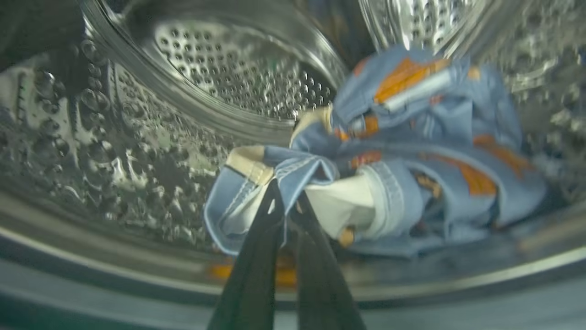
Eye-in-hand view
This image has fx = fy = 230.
Tell me how far into the scene the surface at (55, 267) sits, measured from the camera.
A) 6 inches B) 4 inches
Answer: B
Tell me the distance from the camera to the surface at (46, 266).
A) 7 inches B) 11 inches C) 4 inches D) 3 inches
Answer: C
